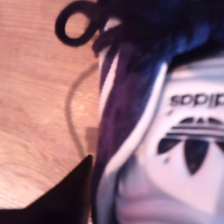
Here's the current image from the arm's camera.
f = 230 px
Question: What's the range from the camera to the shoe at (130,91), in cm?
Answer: 7.2cm.

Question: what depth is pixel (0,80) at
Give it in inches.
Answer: 6.7in.

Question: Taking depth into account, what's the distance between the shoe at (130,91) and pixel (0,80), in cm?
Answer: 13.3cm.

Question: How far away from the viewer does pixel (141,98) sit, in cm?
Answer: 6.9cm.

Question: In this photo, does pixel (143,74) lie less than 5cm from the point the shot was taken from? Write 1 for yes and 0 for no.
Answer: 0

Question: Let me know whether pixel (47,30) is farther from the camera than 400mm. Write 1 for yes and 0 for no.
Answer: 0

